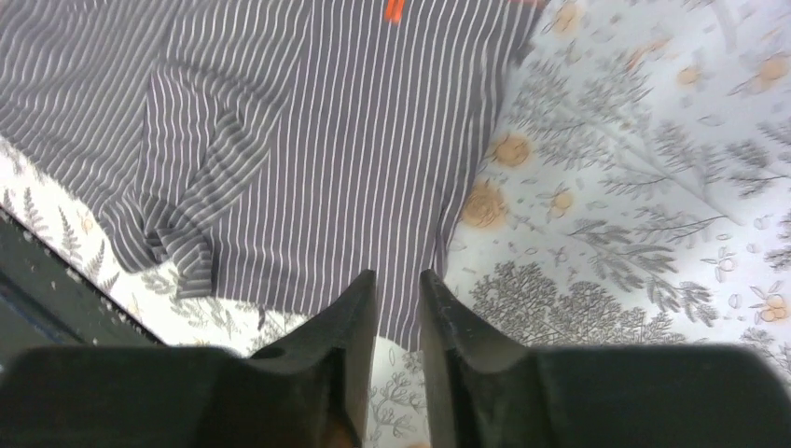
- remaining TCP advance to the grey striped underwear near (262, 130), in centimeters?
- 14.5 centimeters or so.
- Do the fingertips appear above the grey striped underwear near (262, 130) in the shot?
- No.
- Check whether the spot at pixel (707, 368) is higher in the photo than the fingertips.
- No.
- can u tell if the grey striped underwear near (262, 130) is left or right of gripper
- From what I can see, left.
